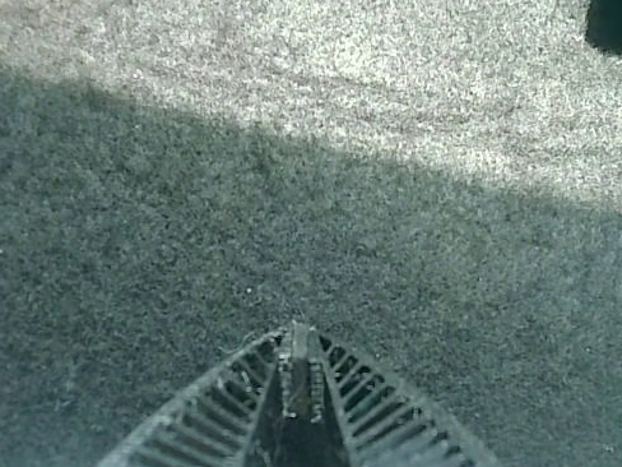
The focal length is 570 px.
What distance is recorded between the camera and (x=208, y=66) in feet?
0.52

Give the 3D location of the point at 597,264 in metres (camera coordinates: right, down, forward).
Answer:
(0.072, 0.008, 0.140)

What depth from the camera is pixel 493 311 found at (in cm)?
13.8

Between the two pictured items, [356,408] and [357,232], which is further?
[357,232]

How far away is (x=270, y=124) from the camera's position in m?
0.15

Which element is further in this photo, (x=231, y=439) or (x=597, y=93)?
(x=597, y=93)

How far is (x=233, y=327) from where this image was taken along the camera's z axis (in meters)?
0.14

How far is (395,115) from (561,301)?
0.06 meters

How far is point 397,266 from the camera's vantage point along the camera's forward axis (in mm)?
142

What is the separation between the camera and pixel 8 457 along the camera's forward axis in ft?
0.44

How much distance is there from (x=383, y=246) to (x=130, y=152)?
2.73 inches

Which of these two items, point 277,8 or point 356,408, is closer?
point 356,408

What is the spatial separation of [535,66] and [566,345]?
2.96 inches

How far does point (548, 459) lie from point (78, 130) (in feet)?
0.47

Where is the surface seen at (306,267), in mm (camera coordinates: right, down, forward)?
(-1, 8, 143)

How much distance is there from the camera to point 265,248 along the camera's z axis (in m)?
0.14

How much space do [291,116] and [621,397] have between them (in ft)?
0.35

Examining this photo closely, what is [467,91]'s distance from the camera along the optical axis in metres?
0.15

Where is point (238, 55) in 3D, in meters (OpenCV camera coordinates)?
(-0.019, -0.048, 0.159)

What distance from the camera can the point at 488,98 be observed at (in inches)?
6.03

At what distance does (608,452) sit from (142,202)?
128mm
